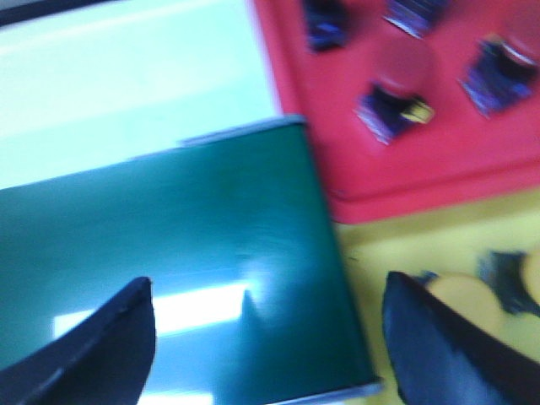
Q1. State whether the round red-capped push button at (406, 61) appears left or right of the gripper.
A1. right

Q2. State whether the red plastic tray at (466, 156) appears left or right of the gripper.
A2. right

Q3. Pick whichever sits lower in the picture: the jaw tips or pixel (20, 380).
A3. pixel (20, 380)

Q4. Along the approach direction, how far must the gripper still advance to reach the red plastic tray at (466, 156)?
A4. approx. 20.2 cm

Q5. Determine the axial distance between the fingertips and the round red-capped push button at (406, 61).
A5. approx. 16.2 cm

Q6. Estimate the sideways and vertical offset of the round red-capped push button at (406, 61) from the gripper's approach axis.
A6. 7.8 cm to the right, 5.7 cm up

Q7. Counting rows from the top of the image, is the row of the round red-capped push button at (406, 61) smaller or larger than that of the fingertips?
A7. smaller

